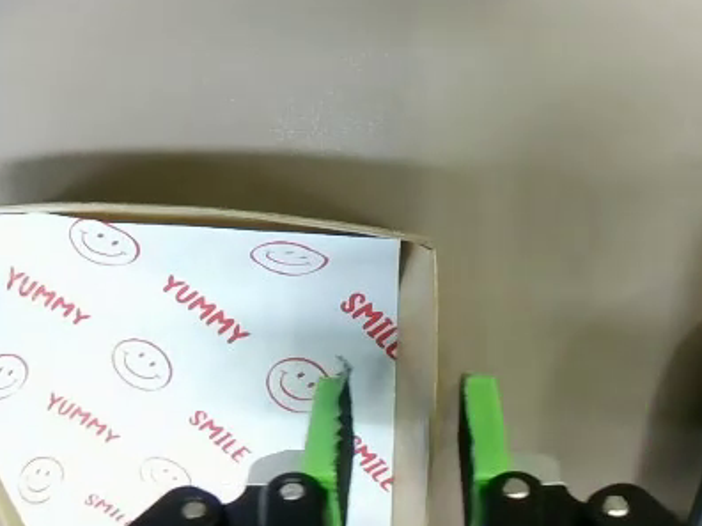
**Question:** Camera distance of the spot at (460, 153)? No need to be exact.
**Answer:** 140 mm

**Question:** Does the camera see the spot at (644, 372) at a greater distance than the spot at (507, 36)?
**Answer:** yes

**Question:** the depth at the spot at (669, 422)? No need to be exact.
**Answer:** 156 mm

**Question:** The spot at (369, 158): more than 200 mm from the lens or not?
**Answer:** no

**Question:** How far is the spot at (259, 154) from where the picture was taken? No need to be exact.
**Answer:** 150 mm

